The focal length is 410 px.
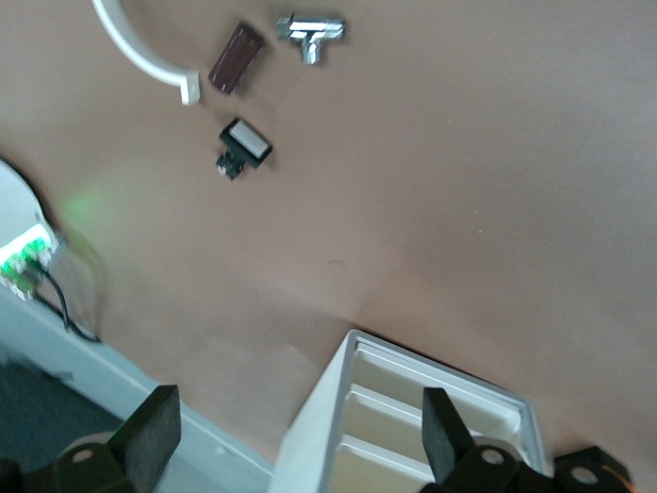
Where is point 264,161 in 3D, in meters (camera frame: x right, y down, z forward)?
(-0.071, -0.095, 0.460)

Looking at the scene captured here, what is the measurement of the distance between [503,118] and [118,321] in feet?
2.180

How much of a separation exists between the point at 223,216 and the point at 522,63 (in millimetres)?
362

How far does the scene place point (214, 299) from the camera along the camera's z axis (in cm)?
61.5

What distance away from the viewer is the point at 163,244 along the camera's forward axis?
57.3 centimetres

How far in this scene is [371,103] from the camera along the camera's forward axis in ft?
1.303

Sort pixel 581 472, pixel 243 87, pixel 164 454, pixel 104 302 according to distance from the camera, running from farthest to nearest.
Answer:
pixel 104 302 > pixel 243 87 > pixel 164 454 > pixel 581 472

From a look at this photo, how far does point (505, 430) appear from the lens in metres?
0.573

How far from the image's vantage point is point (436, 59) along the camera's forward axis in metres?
0.362

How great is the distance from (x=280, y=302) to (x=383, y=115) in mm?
302

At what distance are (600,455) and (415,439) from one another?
0.301 metres

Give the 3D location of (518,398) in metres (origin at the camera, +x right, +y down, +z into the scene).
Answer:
(0.268, 0.215, 0.576)

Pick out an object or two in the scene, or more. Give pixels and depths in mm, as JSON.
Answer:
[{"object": "black switch", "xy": [244, 149], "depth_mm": 420}, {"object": "brown block", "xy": [234, 58], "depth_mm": 380}]

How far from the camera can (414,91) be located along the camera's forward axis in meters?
0.381

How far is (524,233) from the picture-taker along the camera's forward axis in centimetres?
43.6

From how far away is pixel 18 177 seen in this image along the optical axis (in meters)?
0.553

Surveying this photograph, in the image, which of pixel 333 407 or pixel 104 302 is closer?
pixel 333 407

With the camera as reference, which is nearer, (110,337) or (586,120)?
(586,120)
